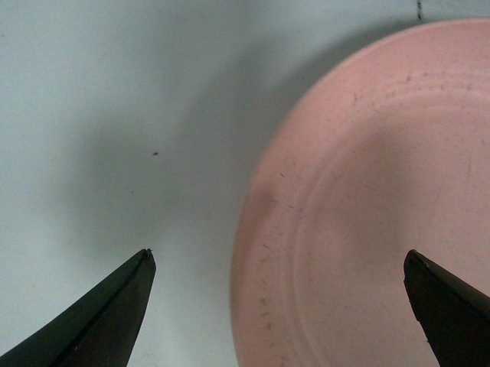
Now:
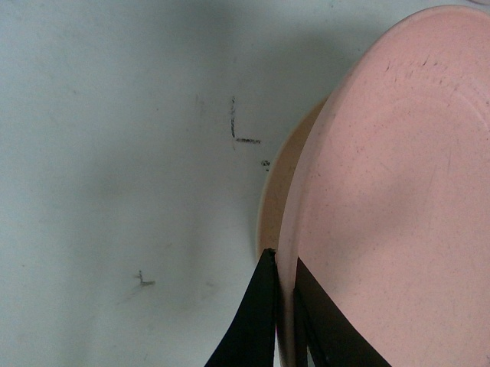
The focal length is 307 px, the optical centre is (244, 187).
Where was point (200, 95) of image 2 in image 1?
out of view
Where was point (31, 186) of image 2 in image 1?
out of view
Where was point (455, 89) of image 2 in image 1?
out of view
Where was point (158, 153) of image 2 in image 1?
out of view
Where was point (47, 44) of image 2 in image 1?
out of view
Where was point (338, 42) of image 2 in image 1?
out of view
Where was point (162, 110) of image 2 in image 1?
out of view
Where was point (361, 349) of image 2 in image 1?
on the gripper
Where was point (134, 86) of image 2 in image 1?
out of view
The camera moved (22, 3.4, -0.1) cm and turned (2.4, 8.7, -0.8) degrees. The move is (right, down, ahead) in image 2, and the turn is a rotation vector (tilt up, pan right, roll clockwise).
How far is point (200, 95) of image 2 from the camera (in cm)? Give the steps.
Match in image 1: out of view, so can't triangulate
Estimated depth: about 18.6 cm
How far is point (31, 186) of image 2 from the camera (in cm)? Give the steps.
Match in image 1: out of view, so can't triangulate
Estimated depth: about 16.1 cm
